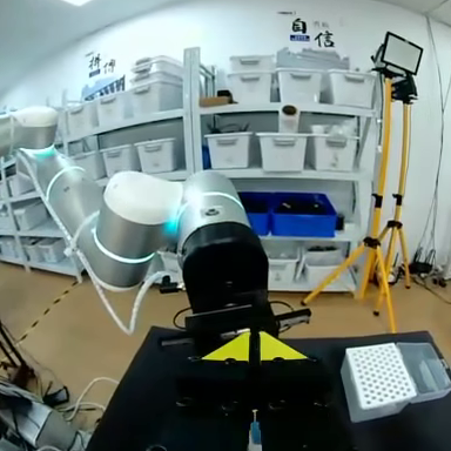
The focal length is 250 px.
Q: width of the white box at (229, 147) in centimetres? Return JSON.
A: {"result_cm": 24}
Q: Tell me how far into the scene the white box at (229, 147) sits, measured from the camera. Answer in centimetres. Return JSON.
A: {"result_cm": 146}
